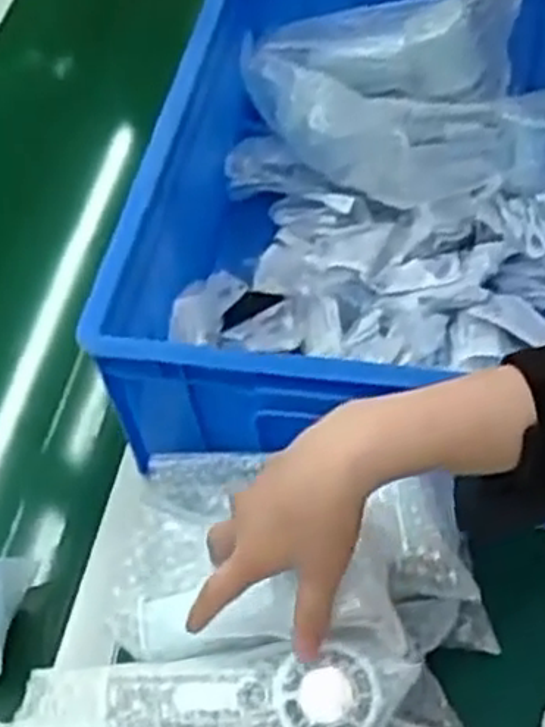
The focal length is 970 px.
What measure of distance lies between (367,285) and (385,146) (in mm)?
114

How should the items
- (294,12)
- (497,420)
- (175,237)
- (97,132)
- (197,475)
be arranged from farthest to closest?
(97,132) → (294,12) → (175,237) → (197,475) → (497,420)

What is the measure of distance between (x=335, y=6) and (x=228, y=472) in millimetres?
451

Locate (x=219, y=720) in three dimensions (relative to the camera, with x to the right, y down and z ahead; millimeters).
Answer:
(-28, 189, 498)

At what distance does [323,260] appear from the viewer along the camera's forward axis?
82.0cm

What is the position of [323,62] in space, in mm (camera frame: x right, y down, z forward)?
(44, -249, 841)

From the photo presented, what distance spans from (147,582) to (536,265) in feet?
1.358

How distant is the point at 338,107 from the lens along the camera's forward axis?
0.805m

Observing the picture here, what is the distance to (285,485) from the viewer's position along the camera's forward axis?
45.5 centimetres

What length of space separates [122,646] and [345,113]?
45.9 cm

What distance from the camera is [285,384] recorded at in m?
0.589

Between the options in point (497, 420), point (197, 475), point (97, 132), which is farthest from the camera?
point (97, 132)

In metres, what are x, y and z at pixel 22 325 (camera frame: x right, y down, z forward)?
(-0.427, -0.063, 1.689)

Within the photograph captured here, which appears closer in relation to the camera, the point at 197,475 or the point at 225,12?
the point at 197,475

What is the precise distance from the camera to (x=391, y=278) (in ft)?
2.592

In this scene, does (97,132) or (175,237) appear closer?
(175,237)

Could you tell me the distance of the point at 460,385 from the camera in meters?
0.453

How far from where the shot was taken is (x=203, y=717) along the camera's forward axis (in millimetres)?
500

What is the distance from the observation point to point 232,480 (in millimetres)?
623

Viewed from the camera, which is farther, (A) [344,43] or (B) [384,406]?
(A) [344,43]

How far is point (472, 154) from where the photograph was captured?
2.633ft

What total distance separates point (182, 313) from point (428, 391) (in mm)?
314

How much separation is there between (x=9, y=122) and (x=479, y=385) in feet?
4.059
